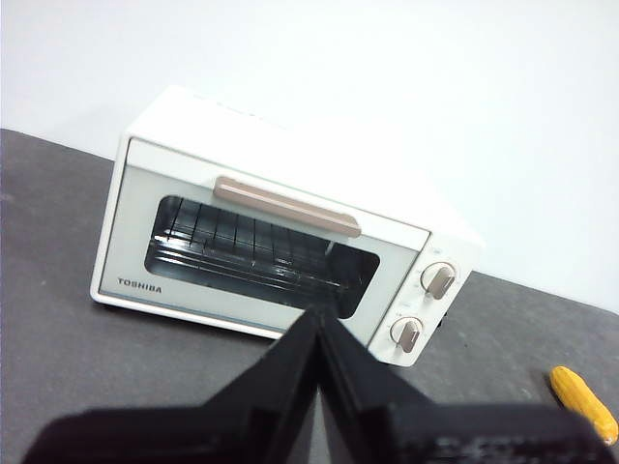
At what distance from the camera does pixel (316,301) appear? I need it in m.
0.47 meters

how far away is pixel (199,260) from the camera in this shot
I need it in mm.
431 millimeters

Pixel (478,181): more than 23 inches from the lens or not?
yes

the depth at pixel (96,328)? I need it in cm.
44 centimeters

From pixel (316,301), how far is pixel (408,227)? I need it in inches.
5 inches

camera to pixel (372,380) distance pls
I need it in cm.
9 centimeters

